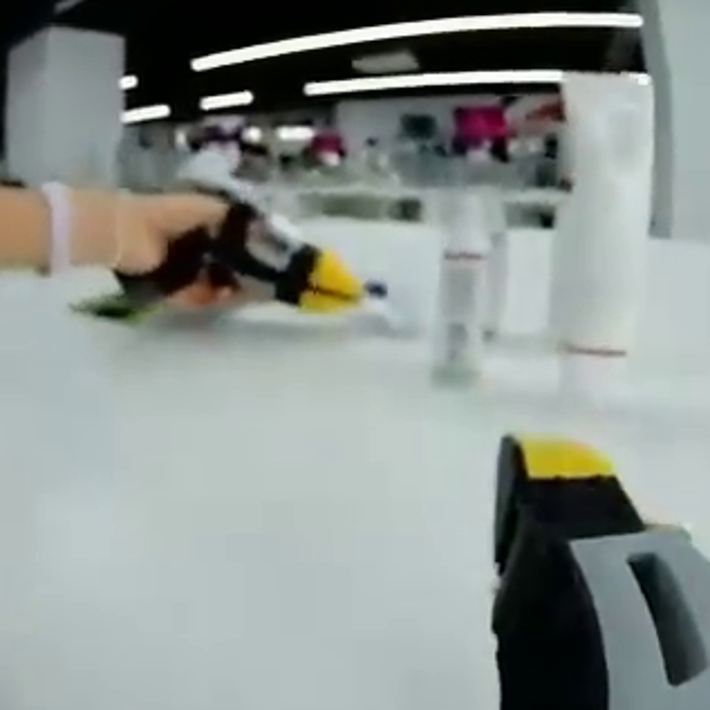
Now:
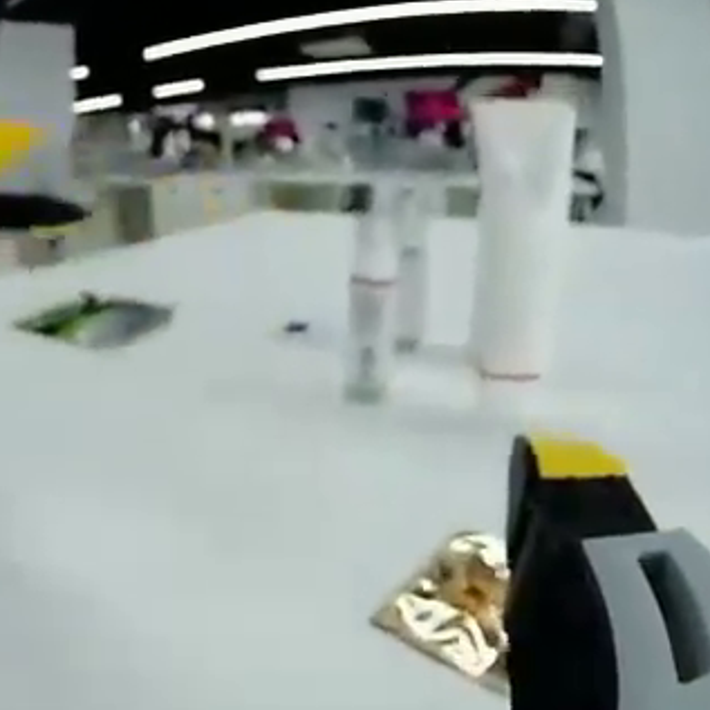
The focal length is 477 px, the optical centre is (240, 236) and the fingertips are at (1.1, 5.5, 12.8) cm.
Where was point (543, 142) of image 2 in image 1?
[628, 109]
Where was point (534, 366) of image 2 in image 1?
[621, 343]
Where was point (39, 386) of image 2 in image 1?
[92, 370]
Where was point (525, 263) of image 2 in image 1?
[612, 242]
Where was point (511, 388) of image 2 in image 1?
[596, 367]
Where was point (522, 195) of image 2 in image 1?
[611, 168]
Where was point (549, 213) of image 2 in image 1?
[635, 191]
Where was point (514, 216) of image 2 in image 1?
[601, 192]
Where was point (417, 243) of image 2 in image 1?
[499, 229]
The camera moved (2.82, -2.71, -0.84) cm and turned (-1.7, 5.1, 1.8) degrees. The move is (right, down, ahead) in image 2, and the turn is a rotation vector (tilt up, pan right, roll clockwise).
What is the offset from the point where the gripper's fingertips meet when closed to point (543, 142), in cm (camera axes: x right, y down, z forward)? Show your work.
Same point in image 1: (628, 109)
Lens distortion: too large to triangulate
Depth by eye ≈ 20.9 cm
Right of the camera ≈ 15.7 cm
Down from the camera ≈ -4.9 cm
From the fingertips = (right, down, depth) - fingertips = (15.7, -4.9, 20.9) - (1.1, 5.5, 12.8) = (14.6, -10.4, 8.1) cm
Between the fingers? no
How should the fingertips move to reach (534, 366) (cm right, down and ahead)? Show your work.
Same point in image 1: (621, 343)
Lens distortion: significant, but it mostly cancels in the depth
Without the rotation = (621, 343) rotated by (1.7, -5.1, -1.8) degrees = (557, 311)
Shift in y = 311 - 366 = -55 px
Pixels from centre = 311 - 236 = 75 px
Depth = (focal length * move down - pixels from centre * move ahead) / shift = (477 * (-2.71) - 75 * (-0.84)) / (-55) = (-1292.67 - (-63)) / (-55) = -1229.67 / (-55) = 22.4 cm
Right of the camera ≈ 16.5 cm
Down from the camera ≈ 7.3 cm
From the fingertips = (right, down, depth) - fingertips = (16.5, 7.3, 22.4) - (1.1, 5.5, 12.8) = (15.4, 1.8, 9.6) cm
Between the fingers? no
